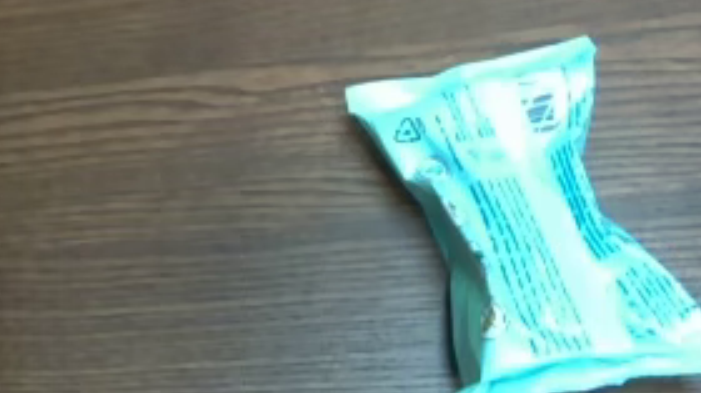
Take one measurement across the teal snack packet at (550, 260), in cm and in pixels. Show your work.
Real size: about 11.4 cm
Opposite edges: (484, 61), (593, 386)
Apparent size = sqrt((593 - 484)^2 + (386 - 61)^2) = 343 px
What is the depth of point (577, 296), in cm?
23.8
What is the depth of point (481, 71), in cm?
28.0
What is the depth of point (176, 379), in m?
0.282
